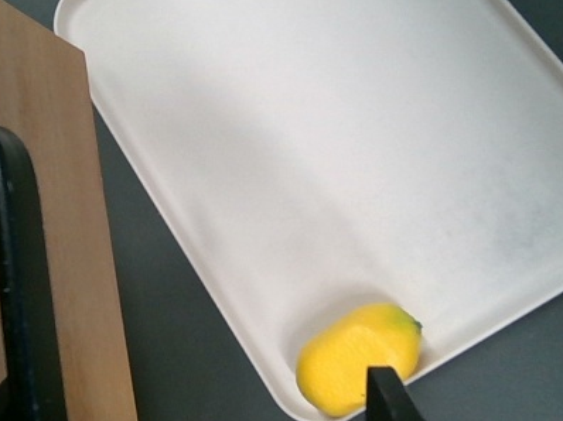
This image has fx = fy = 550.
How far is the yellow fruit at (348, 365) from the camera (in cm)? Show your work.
Actual size ≈ 8.3 cm
Edge pixels: (303, 396), (415, 320)
Size in the image = √((415 − 303)² + (396 − 320)²) = 135 px
Distance = focal length × actual size / size in the image = 550 × 8.3 / 135 = 33.8 cm
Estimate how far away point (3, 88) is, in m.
0.202
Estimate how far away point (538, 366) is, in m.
0.332
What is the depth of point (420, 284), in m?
0.353
